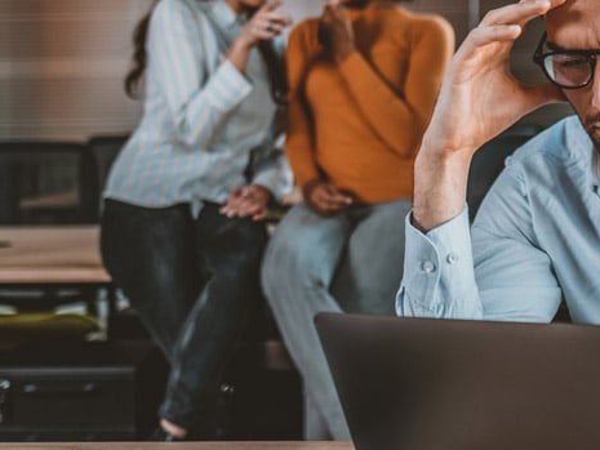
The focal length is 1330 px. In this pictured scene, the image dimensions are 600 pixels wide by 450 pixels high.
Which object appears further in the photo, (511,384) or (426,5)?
(426,5)

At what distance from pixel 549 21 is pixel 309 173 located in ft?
5.89

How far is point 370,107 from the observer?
323cm

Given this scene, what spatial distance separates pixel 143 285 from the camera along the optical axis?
11.8 feet

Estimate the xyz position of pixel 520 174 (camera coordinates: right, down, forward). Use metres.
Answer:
(0.30, -0.07, 1.81)

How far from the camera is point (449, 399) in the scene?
1.21 metres

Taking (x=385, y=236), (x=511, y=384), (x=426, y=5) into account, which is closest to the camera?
(x=511, y=384)

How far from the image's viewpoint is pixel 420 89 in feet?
10.5

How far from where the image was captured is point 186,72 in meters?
3.51

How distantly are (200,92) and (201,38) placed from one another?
155mm

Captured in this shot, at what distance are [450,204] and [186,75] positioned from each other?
1.91m

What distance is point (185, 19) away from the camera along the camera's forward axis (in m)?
3.51

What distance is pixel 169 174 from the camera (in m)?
3.54

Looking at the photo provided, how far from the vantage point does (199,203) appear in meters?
3.60

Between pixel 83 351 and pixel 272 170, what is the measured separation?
0.76m

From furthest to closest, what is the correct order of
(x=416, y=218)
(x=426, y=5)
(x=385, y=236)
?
(x=426, y=5) > (x=385, y=236) > (x=416, y=218)

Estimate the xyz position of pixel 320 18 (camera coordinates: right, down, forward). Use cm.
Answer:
(5, -52, 338)

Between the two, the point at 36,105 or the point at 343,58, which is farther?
the point at 36,105

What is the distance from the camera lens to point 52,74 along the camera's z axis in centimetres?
775

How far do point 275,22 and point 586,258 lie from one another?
1.80 metres

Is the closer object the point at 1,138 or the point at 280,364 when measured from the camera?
the point at 280,364

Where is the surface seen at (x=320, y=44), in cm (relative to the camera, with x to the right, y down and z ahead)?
(5, -46, 336)

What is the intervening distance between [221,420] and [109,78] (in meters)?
4.28
